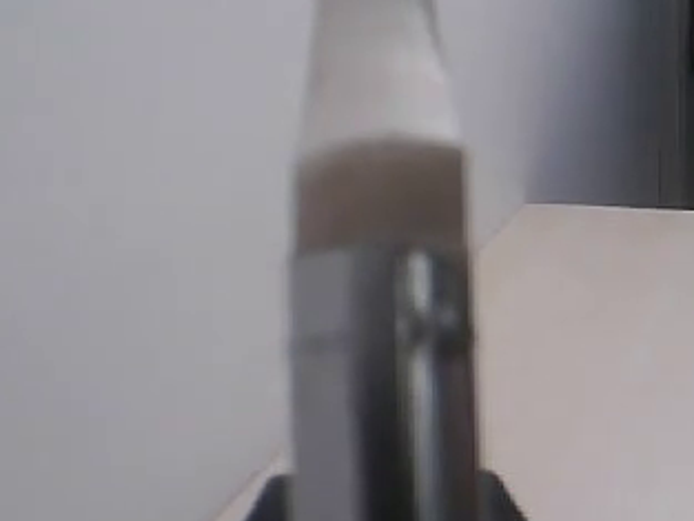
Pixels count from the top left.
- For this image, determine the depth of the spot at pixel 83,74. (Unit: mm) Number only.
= 501
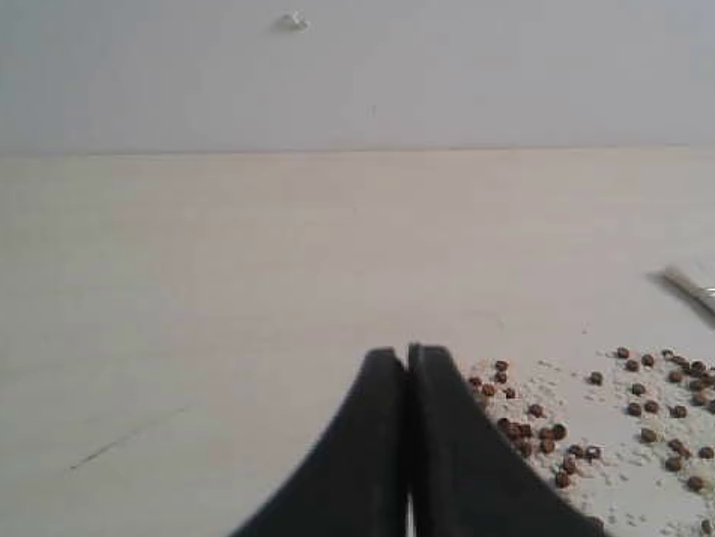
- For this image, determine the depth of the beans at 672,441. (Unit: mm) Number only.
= 421
